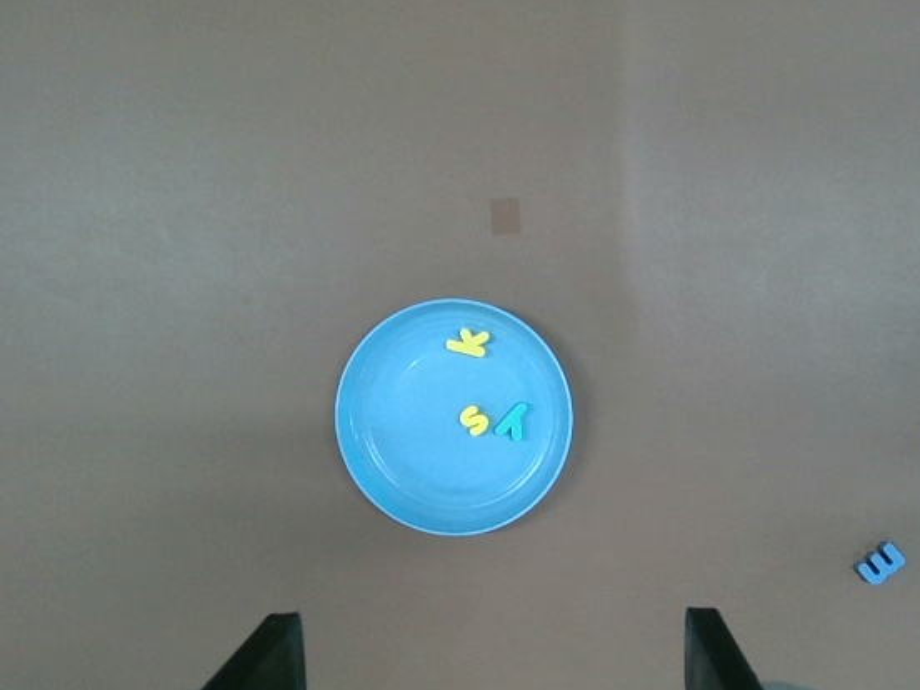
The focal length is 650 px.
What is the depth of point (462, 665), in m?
0.58
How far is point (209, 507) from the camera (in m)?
0.57
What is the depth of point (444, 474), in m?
0.56
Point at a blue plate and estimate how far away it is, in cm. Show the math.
Location: (445, 480)
Edges: (335, 417), (572, 417)
Apparent size = 572 − 335 = 237 px
True size ≈ 19.8 cm
Distance = focal length × true size / apparent size = 650 × 19.8 / 237 = 54.3 cm
